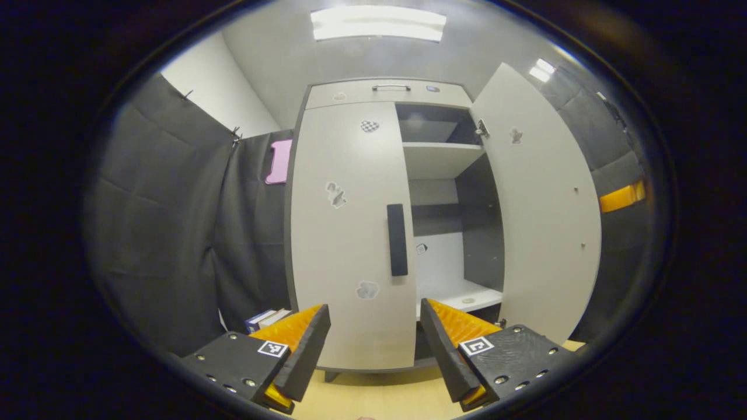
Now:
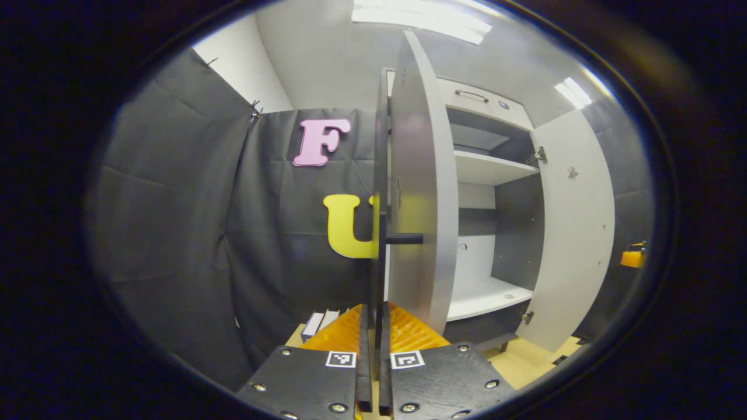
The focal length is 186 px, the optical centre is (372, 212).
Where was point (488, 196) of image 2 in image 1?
[449, 191]
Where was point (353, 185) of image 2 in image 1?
hidden
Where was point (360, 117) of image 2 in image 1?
hidden
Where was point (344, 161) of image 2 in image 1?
hidden
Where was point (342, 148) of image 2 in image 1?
hidden
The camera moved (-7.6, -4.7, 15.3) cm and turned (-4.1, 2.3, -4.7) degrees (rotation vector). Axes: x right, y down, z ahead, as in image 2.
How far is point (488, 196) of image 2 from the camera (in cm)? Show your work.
In image 1: (449, 191)
Lens distortion: too large to triangulate
Estimated depth ≈ 46.8 cm
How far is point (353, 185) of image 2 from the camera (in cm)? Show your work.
In image 1: hidden, so can't triangulate
Estimated depth ≈ 72.6 cm
